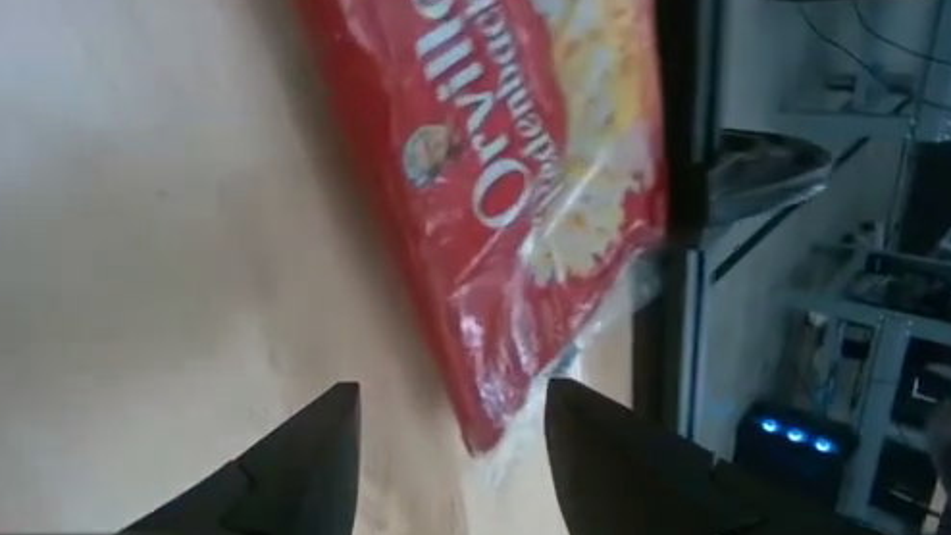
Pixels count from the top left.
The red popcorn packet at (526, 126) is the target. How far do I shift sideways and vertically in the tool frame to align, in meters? 0.016 right, then 0.044 up
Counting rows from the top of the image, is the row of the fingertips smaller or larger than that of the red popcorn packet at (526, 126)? larger
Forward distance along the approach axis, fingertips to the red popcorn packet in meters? 0.043
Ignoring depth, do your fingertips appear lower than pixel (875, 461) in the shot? no
